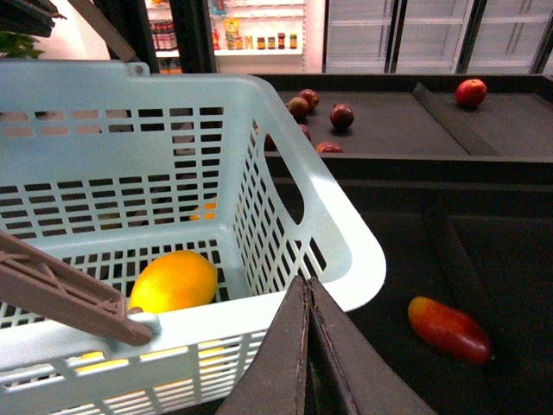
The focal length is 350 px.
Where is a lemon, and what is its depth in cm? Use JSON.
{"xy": [173, 280], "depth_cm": 30.7}
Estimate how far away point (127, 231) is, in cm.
40.7
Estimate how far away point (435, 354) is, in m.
0.493
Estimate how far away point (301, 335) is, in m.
0.075
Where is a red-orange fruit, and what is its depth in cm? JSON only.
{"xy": [448, 328], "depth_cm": 48.9}
